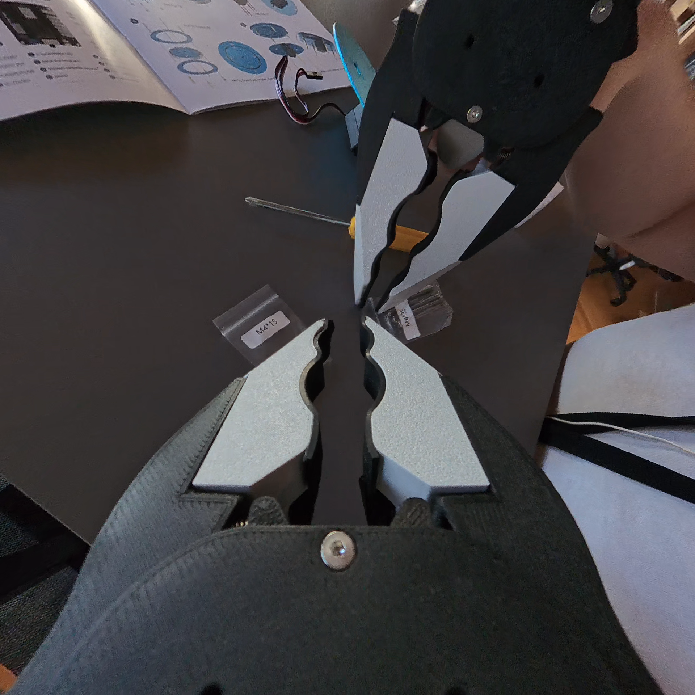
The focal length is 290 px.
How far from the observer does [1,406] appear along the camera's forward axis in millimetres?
121

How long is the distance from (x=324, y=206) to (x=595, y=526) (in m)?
0.275

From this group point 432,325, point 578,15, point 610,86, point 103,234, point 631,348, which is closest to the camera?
point 578,15

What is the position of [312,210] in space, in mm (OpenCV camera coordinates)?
(-26, -103, 219)

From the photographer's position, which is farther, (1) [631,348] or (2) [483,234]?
(1) [631,348]

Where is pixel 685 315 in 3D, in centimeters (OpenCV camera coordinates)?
(26.5, -2.5, 22.8)

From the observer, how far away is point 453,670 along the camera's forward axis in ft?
0.126

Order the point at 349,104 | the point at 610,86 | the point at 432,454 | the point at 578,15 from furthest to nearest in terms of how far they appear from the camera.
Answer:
1. the point at 349,104
2. the point at 610,86
3. the point at 578,15
4. the point at 432,454

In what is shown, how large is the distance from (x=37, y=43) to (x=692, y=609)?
453 millimetres

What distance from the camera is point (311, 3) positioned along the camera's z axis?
0.325 metres

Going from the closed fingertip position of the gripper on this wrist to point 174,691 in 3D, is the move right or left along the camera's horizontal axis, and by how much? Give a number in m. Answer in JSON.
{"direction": "left", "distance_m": 0.021}

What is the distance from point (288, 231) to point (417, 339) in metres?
0.119

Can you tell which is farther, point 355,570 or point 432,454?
point 432,454

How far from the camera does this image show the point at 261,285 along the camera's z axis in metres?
0.182

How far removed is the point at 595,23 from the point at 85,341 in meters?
0.238

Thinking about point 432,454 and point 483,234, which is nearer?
point 432,454

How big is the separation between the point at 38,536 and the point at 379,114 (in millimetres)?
1421

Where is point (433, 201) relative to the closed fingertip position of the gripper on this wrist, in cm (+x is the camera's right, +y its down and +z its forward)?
(8.1, -12.2, 12.1)

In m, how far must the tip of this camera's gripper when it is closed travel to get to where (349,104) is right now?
0.258

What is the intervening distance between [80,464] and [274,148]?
0.237m

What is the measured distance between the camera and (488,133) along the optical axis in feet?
0.402

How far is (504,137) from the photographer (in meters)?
0.122

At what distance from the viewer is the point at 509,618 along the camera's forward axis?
4.3cm

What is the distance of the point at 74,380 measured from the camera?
0.132 m

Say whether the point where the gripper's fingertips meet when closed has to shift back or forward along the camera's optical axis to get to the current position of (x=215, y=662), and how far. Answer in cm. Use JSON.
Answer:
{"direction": "back", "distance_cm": 11.4}

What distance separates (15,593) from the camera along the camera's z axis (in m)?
0.609

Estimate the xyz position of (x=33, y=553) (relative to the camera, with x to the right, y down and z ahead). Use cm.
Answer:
(-76.1, 50.0, 70.7)
